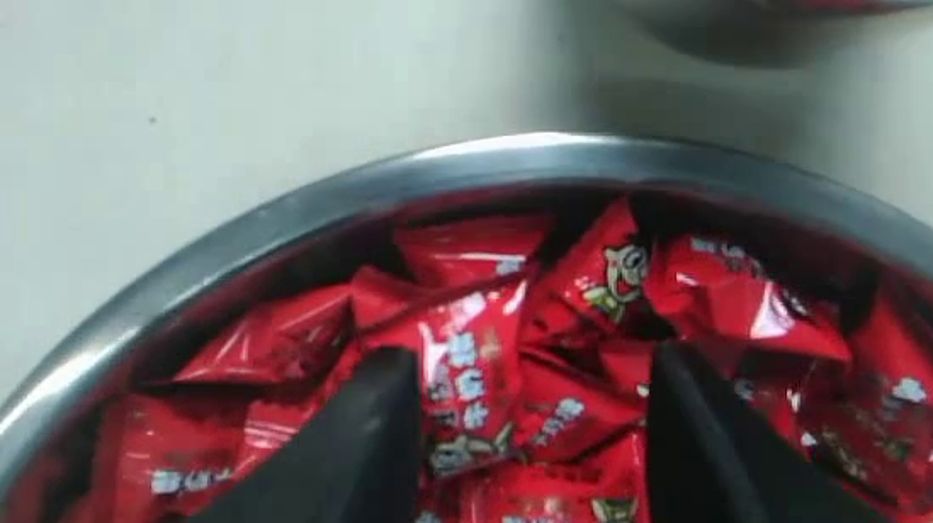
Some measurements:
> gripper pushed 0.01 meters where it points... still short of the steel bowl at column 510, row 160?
yes
